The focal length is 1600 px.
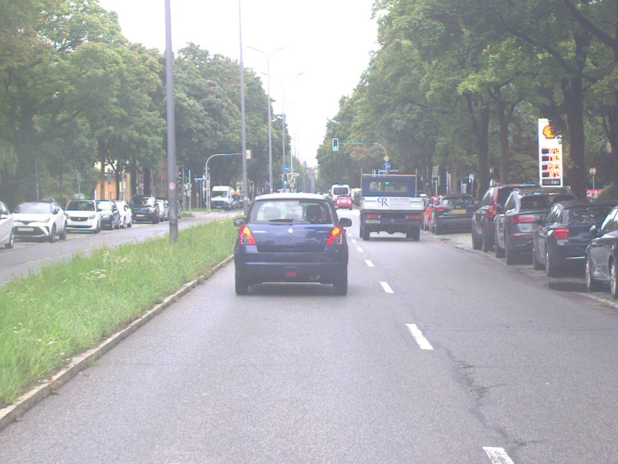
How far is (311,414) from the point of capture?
11093mm

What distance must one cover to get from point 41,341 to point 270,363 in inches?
120

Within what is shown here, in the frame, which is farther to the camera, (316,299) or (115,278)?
(316,299)

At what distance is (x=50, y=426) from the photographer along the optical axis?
10.5 meters

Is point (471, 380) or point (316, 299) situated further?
point (316, 299)

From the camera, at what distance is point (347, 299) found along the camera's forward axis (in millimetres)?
22701

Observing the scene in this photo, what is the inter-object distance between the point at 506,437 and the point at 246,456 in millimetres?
1819

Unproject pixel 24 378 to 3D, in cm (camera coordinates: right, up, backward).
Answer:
(-196, -100, -1104)

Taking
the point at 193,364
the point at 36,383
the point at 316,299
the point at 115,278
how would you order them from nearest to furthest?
the point at 36,383 < the point at 193,364 < the point at 115,278 < the point at 316,299

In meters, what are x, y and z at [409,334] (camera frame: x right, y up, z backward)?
(1.08, -1.10, -17.30)

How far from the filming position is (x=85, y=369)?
43.0 feet

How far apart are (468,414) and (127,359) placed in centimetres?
432

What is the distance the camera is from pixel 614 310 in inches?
852

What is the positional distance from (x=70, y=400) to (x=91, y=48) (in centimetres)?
6015

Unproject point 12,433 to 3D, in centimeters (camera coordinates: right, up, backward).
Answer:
(-187, -126, -1013)

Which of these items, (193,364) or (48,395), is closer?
(48,395)

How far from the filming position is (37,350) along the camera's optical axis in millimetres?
11519

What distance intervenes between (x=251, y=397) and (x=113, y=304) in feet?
14.8

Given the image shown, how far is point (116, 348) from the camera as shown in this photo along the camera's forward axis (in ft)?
48.7

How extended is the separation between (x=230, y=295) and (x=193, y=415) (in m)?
12.6

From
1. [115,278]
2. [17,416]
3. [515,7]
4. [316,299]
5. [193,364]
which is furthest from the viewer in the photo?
[515,7]

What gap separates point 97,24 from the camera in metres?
72.5

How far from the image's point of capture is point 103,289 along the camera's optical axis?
1830cm
